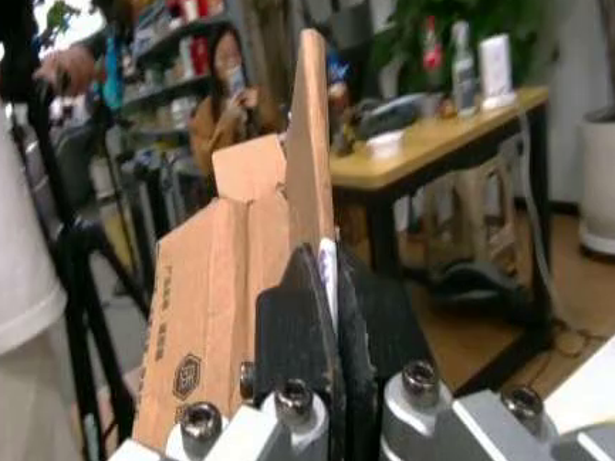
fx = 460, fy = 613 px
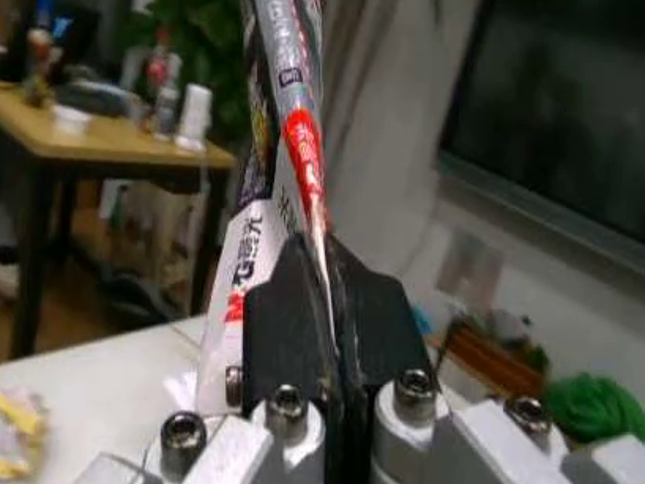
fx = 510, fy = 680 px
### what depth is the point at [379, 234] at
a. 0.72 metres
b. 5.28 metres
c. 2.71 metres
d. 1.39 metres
c

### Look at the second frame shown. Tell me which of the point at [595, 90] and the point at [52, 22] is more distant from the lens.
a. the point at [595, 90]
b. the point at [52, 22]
a

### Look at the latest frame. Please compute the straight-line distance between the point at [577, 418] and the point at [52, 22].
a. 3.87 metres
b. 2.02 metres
b

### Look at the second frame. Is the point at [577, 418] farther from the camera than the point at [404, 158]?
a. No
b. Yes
a

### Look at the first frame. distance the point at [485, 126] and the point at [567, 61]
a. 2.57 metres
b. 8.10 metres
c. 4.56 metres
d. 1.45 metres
d

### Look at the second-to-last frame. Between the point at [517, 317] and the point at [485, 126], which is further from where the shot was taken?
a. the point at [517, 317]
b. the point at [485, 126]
a

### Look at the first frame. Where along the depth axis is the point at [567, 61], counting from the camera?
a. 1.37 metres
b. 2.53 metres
b

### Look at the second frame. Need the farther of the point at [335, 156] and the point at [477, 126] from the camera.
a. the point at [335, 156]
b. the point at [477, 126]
a

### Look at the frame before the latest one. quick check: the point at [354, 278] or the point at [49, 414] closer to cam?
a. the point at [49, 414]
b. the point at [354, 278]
b

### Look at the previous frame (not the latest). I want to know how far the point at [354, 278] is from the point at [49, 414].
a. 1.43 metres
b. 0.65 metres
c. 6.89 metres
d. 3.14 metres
b

